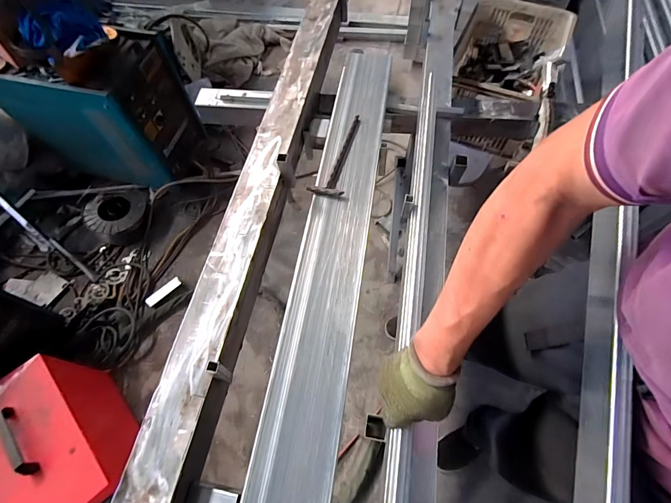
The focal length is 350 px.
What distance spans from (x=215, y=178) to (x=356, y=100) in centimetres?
89.1

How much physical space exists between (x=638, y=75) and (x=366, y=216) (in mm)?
596

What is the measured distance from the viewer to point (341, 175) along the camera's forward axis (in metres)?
0.89

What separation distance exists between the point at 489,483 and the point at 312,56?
1.48m

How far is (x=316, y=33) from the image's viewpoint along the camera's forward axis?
42.96 inches

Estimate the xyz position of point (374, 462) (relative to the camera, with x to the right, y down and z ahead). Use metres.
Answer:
(0.133, 0.711, 1.184)

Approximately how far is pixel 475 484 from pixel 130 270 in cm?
155.5

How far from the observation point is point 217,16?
7.402 feet

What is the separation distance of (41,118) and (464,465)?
199.2 cm

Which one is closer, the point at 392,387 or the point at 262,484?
the point at 392,387

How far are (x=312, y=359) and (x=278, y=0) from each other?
262.0cm

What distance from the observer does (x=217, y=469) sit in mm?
1190

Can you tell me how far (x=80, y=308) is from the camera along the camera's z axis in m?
1.41

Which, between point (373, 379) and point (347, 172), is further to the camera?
point (373, 379)

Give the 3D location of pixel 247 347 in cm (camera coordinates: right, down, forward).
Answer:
(-33.8, 37.0, 135.7)

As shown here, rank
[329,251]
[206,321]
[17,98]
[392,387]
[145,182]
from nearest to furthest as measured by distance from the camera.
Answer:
[392,387], [206,321], [329,251], [17,98], [145,182]

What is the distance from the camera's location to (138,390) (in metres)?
1.34

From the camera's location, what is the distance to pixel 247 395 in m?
1.28

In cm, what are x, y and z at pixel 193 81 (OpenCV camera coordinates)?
(-69.5, -83.5, 172.4)

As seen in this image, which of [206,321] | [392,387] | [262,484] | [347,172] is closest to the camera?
[392,387]

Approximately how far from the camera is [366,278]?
148.8 centimetres

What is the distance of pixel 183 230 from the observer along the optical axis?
1.60 m

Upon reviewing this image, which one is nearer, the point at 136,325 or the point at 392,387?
the point at 392,387
